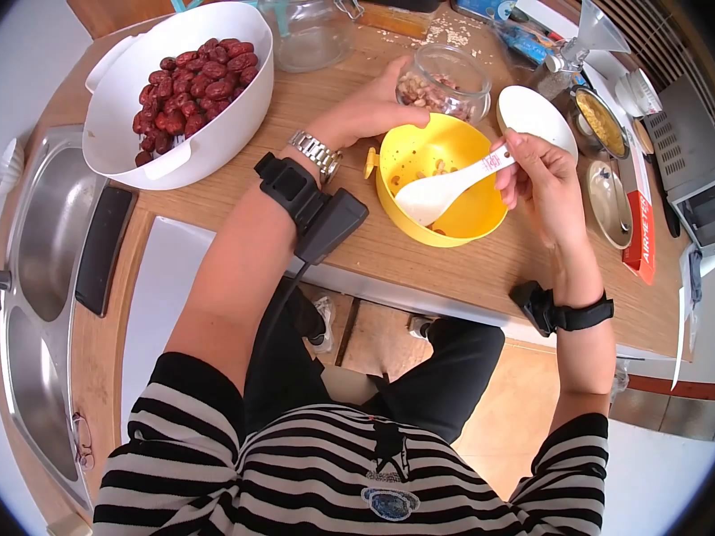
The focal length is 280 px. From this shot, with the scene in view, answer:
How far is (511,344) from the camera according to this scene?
44.51 inches

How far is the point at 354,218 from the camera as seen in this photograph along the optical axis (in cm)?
22.8

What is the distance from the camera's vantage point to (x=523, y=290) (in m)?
0.25

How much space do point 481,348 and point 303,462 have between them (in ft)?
1.50

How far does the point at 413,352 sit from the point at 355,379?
48.3 cm

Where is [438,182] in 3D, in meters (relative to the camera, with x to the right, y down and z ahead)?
(0.072, -0.074, 0.228)

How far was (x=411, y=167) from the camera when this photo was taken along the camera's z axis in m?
0.28

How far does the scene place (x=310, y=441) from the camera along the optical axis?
0.655 feet

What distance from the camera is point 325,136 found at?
0.676 ft

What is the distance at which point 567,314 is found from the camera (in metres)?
0.21

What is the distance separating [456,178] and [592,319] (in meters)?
0.19

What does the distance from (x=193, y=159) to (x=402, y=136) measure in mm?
206

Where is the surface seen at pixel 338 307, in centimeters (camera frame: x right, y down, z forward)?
(-6.7, 14.3, 98.9)

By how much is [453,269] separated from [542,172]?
0.13 m

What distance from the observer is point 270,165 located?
0.21m

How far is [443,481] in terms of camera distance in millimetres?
179

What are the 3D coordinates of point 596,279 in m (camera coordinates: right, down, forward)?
(0.213, 0.012, 0.175)

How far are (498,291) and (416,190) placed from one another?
0.14 metres
